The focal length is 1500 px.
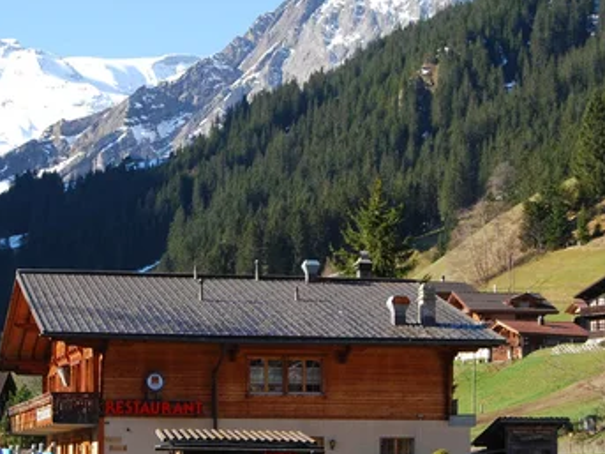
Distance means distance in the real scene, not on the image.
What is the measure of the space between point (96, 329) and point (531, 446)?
1765 centimetres

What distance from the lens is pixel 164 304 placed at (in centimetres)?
4898

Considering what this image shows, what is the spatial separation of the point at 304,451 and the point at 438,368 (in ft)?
62.6

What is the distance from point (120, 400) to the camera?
1823 inches

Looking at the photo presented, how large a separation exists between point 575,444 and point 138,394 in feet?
92.4

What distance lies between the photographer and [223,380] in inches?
1871

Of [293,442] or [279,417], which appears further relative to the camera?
[279,417]

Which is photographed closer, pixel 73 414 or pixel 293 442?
pixel 293 442

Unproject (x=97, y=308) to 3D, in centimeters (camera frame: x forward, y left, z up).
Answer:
(4762, 650, -259)

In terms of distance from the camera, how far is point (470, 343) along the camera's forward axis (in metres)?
48.9

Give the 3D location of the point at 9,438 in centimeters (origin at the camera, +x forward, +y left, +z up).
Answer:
(6376, 1249, -904)

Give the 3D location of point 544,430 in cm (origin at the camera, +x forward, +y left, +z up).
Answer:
(5456, -864, -727)

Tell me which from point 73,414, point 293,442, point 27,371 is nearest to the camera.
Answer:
point 293,442

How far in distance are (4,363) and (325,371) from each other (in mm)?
14820

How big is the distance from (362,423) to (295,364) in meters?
2.83

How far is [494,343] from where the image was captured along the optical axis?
4919cm

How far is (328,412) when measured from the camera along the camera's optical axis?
4816cm

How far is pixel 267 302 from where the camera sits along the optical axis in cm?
5095

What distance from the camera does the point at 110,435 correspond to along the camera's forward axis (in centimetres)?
4601

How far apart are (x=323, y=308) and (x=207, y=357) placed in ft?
17.8

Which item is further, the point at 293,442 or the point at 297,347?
the point at 297,347

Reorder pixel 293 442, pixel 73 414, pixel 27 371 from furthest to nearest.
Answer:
pixel 27 371 > pixel 73 414 > pixel 293 442

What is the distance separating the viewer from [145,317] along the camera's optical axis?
4740 centimetres
